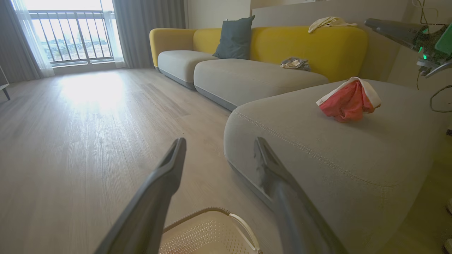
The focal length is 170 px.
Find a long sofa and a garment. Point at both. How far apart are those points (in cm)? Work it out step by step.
Long sofa: pixel (247, 74), depth ≈ 117.5 cm
Garment: pixel (348, 101), depth ≈ 47.7 cm
Difference in the image plane ≈ 32.4 cm
Depth difference = 117.5 - 47.7 = 69.8 cm
Straight-line distance = √(difference in the image plane² + depth difference²) = √(32.4² + 69.8²) = 77.0 cm
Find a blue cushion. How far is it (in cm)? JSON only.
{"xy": [234, 37], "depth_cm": 177.8}
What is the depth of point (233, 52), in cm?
178.8
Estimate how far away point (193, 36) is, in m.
2.676
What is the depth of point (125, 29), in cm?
293.1
